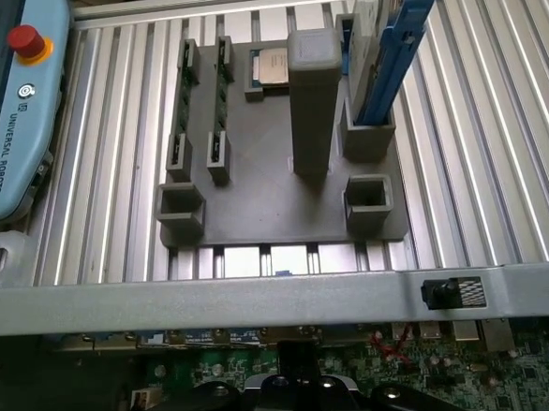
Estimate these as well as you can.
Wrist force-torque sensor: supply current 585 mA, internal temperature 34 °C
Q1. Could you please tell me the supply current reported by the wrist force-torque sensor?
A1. The reported supply current is 585 mA.

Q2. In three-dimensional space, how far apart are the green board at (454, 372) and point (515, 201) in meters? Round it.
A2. 0.16

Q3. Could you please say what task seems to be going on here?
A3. It looks like a robot is being set up to assemble or sort computer parts using a holding fixture.

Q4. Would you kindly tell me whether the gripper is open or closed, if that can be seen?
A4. It isn't clear from this view.

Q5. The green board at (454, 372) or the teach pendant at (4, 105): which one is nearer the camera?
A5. green board

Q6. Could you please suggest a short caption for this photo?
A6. Grey fixture on a slotted metal table

